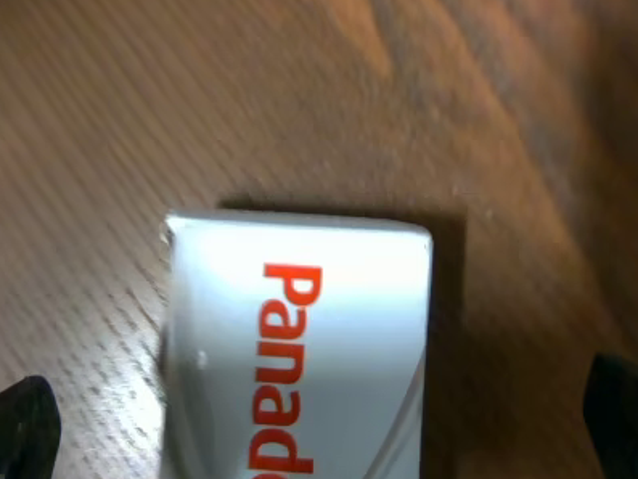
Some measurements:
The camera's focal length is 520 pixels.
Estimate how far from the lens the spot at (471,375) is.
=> 0.116 metres
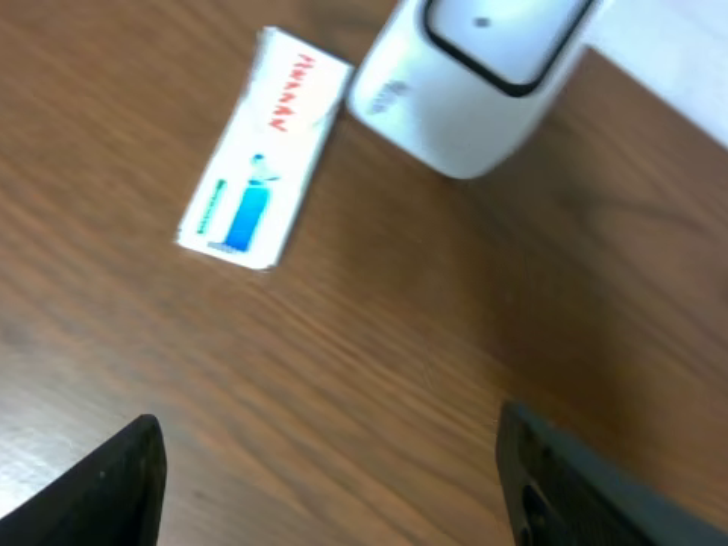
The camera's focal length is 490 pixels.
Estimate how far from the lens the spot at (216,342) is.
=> 0.260 metres
